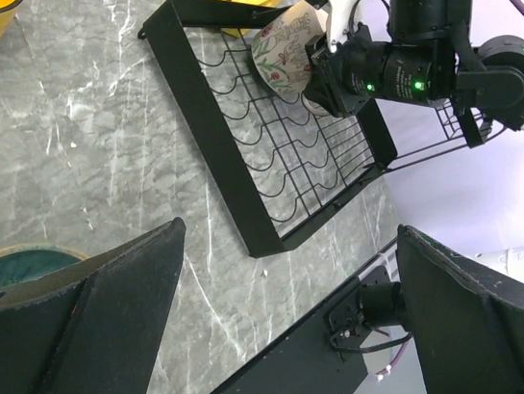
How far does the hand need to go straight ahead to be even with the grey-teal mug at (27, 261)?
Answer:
19 millimeters
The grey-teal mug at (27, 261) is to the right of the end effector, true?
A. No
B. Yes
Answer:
A.
